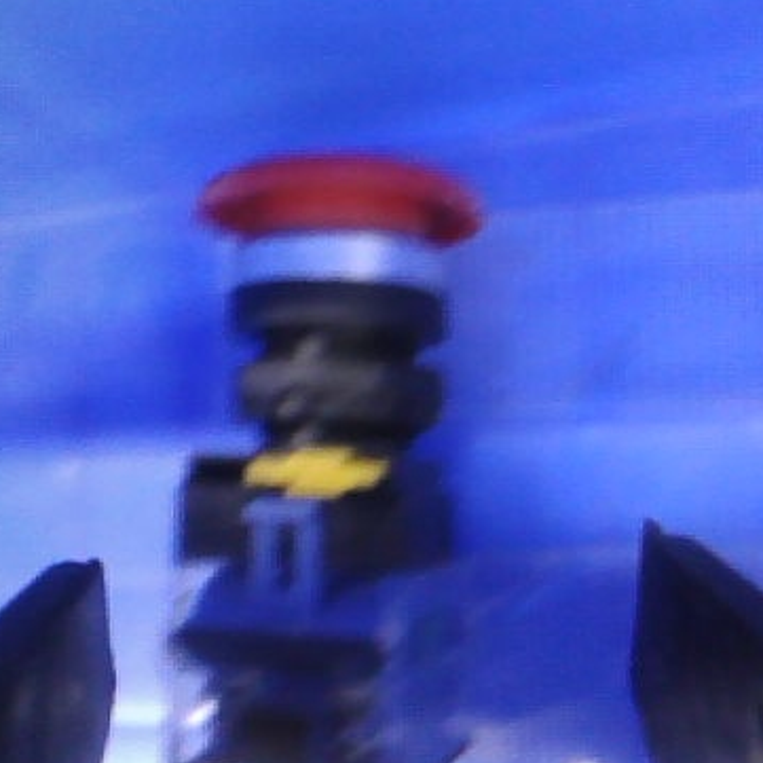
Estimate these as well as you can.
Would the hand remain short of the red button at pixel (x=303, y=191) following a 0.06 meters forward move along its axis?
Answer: No.
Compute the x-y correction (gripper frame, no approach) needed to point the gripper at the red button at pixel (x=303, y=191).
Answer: 0.009 meters left, 0.043 meters up.
